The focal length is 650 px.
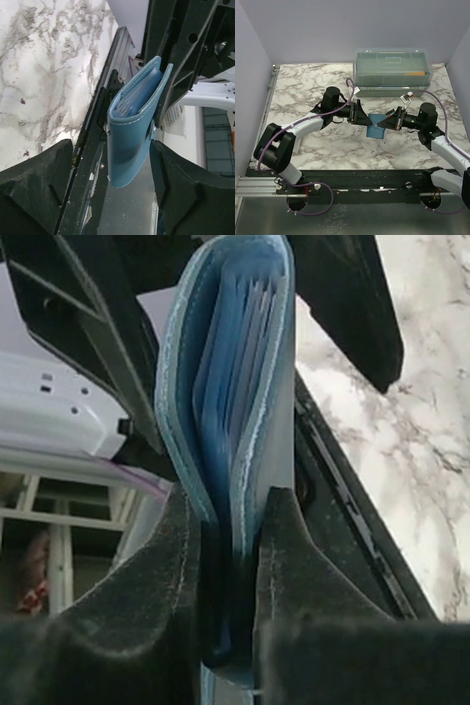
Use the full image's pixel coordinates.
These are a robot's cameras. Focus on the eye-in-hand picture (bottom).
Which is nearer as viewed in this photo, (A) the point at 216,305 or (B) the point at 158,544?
(B) the point at 158,544

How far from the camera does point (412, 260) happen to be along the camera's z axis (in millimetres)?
440

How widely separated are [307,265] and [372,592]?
0.950 feet

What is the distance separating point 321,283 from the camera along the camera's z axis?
19.9 cm

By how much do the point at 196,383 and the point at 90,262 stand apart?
0.06 m

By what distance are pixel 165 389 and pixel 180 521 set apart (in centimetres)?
2.4

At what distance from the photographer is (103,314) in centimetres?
16.5

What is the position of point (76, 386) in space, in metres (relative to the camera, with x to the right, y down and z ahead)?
(-0.122, -0.065, 0.510)

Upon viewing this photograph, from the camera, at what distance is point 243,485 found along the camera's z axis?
11.7cm

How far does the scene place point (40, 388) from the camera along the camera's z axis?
0.50 meters

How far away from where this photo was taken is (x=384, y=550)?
1.426 feet

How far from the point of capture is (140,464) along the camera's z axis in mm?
546

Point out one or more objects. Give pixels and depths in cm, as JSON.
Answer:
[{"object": "folded holder", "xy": [226, 358], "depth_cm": 12.5}]

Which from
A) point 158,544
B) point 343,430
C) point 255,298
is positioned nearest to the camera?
point 158,544

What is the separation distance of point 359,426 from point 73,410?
8.57 inches

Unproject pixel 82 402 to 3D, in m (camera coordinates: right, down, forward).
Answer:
(-0.117, -0.053, 0.507)

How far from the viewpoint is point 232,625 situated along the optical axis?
11.6 centimetres

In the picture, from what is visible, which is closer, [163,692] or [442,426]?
[163,692]
